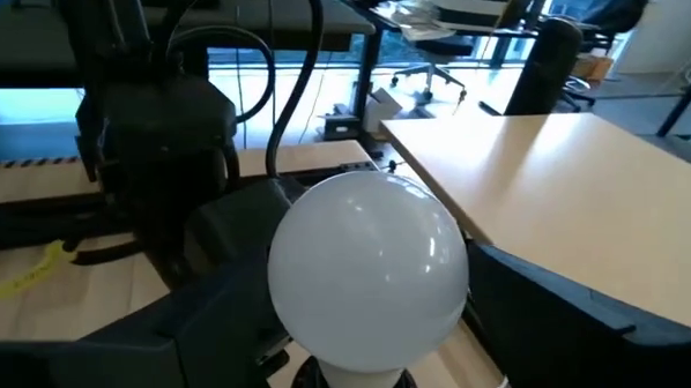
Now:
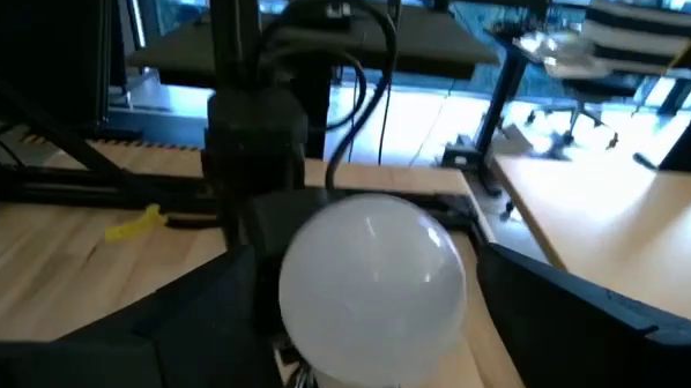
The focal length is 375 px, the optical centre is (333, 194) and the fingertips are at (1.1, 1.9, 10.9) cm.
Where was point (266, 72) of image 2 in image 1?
[173, 59]
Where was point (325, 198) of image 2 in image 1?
[280, 189]
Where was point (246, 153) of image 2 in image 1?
[168, 155]
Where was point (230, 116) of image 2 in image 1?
[138, 114]
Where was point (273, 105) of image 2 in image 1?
[187, 96]
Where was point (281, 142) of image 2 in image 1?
[209, 136]
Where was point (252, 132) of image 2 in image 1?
[173, 129]
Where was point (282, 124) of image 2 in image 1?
[208, 115]
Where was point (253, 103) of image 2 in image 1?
[163, 96]
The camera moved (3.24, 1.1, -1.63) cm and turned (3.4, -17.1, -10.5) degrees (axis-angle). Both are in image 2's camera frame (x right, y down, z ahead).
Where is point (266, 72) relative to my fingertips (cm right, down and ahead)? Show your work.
In image 1: (173, 59)
Lens distortion: small
Without the rotation = (173, 59) rotated by (-3.4, 17.1, 10.5) degrees = (317, 77)
Disparity in x = 317 - 266 = 51 px
Pixels from centre = 317 - 333 = -16 px
Depth = (focal length · move right - pixels from centre · move ahead) / disparity = (375 · 3.24 - (-16) · (-1.63)) / 51 = (1215 - 26.08) / 51 = 1188.92 / 51 = 23.3 cm
Right of the camera = (x - centre x) · depth / focal length = (266 - 333) · 23.3 / 375 = -4.2 cm
Down from the camera = (y - centre y) · depth / focal length = (72 - 194) · 23.3 / 375 = -7.6 cm
From the fingertips = (right, down, depth) - fingertips = (-4.2, -7.6, 23.3) - (1.1, 1.9, 10.9) = (-5.3, -9.5, 12.4) cm
Would closing now pinch that exact spot? no
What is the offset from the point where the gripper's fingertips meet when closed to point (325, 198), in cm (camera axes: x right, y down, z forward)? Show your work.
In image 1: (280, 189)
Lens distortion: small
Without the rotation = (280, 189) rotated by (-3.4, 17.1, 10.5) degrees = (392, 212)
Disparity in x = 392 - 325 = 67 px
Pixels from centre = 392 - 333 = 59 px
Depth = (focal length · move right - pixels from centre · move ahead) / disparity = (375 · 3.24 - 59 · (-1.63)) / 67 = (1215 - (-96.17)) / 67 = 1311.17 / 67 = 19.6 cm
Right of the camera = (x - centre x) · depth / focal length = (325 - 333) · 19.6 / 375 = -0.4 cm
Down from the camera = (y - centre y) · depth / focal length = (198 - 194) · 19.6 / 375 = 0.2 cm
From the fingertips = (right, down, depth) - fingertips = (-0.4, 0.2, 19.6) - (1.1, 1.9, 10.9) = (-1.5, -1.7, 8.7) cm
Would closing now pinch that exact spot? no
